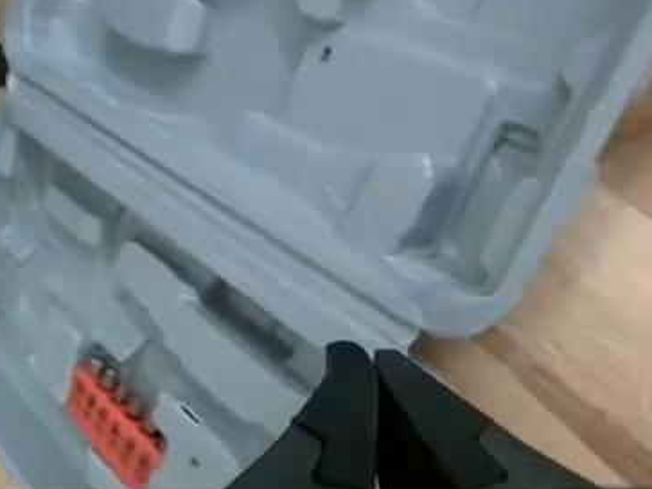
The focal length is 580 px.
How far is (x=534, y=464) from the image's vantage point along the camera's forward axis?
62 mm

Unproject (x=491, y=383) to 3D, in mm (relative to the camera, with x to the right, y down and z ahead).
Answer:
(38, 32, 132)

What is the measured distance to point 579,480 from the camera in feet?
0.194

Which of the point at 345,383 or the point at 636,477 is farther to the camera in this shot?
the point at 636,477

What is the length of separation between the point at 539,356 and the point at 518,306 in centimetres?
1.2

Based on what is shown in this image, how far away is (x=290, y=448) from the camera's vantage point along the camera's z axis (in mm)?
66

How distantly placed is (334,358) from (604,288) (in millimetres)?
61

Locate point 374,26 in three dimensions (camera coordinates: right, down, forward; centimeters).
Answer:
(1.1, -5.0, 13.8)

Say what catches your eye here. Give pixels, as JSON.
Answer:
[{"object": "red bit strip", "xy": [115, 414]}]

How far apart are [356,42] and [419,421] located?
97 mm

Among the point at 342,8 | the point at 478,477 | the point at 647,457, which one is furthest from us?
the point at 342,8

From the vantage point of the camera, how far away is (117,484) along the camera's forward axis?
190 millimetres

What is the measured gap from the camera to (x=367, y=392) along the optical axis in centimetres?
8.2

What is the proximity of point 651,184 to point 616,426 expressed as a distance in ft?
0.162

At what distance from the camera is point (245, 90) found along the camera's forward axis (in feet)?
0.534

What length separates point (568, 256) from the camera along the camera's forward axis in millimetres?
124

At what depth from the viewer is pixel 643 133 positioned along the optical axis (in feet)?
0.385

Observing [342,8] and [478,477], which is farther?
[342,8]
